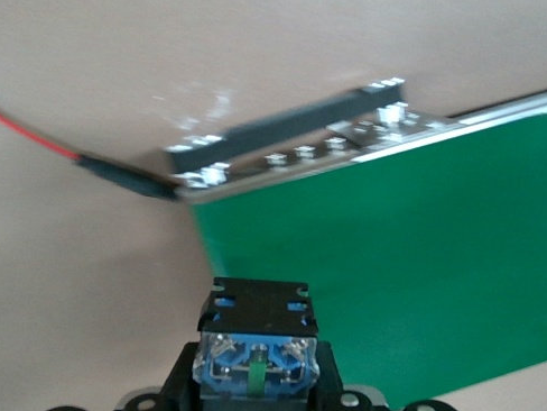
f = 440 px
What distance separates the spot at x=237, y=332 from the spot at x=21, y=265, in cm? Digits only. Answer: 19.6
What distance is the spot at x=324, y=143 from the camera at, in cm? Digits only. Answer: 21.2
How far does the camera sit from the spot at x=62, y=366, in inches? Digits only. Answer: 11.5
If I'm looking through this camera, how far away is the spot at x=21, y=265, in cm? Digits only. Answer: 26.6
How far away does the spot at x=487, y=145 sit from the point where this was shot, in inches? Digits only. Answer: 8.1
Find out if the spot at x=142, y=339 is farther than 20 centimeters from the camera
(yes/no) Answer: yes
